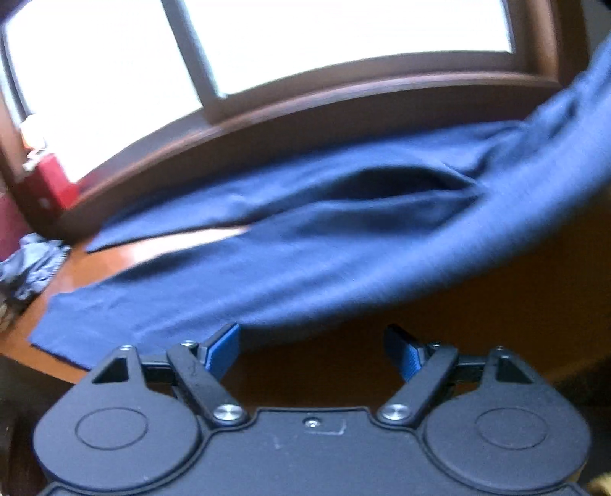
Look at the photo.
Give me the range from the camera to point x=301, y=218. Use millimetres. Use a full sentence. The depth of point x=301, y=218 is 276 mm.
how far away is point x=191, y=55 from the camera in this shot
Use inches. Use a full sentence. The range from the camera to point x=191, y=55 is 16.7 in.
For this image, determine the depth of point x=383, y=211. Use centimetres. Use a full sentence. The range from the camera to point x=383, y=211 is 24.2 cm.
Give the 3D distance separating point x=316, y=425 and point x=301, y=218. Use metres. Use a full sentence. The real-world distance between point x=316, y=425 and point x=301, y=218 is approximately 0.234 m.
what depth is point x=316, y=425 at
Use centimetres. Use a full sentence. The camera is separated from point x=316, y=425 by 5.6 cm.
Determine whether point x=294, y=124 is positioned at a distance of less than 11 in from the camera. No
